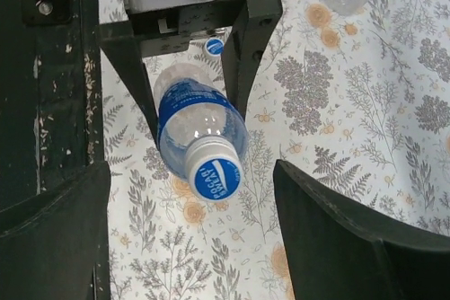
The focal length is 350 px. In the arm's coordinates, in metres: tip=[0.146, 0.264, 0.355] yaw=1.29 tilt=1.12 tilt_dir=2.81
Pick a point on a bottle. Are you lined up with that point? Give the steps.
Bottle: at (201, 138)
Spot straight below the gripper: (186, 176)
Offset right in the picture ≈ 0.009 m
Offset up in the picture ≈ 0.022 m
Picture right, in the arm's axes = (cos(yaw), sin(yaw)) = (cos(1.29), sin(1.29)) = (0.277, 0.961)
Picture up, in the arm's axes = (-sin(yaw), cos(yaw)) = (-0.961, 0.277)
Move = offset right × picture right + offset up × picture up = 0.009 × (0.277, 0.961) + 0.022 × (-0.961, 0.277) = (-0.019, 0.015) m
Target = tip + move = (0.146, 0.264) + (-0.019, 0.015) = (0.127, 0.279) m
Distance to move = √((-0.019)² + 0.015²) = 0.024 m
Lined up (within 0.02 m)? 0.024 ≥ 0.02, so no
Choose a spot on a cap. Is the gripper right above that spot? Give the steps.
Cap: at (214, 168)
Spot straight below the gripper: (186, 176)
Offset right in the picture ≈ 0.015 m
Offset up in the picture ≈ 0.003 m
Picture right, in the arm's axes = (cos(yaw), sin(yaw)) = (cos(1.29), sin(1.29)) = (0.277, 0.961)
Picture up, in the arm's axes = (-sin(yaw), cos(yaw)) = (-0.961, 0.277)
Move = offset right × picture right + offset up × picture up = 0.015 × (0.277, 0.961) + 0.003 × (-0.961, 0.277) = (0.001, 0.015) m
Target = tip + move = (0.146, 0.264) + (0.001, 0.015) = (0.147, 0.279) m
Distance to move = √(0.001² + 0.015²) = 0.015 m
Lined up (within 0.02 m)? 0.015 < 0.02, so yes
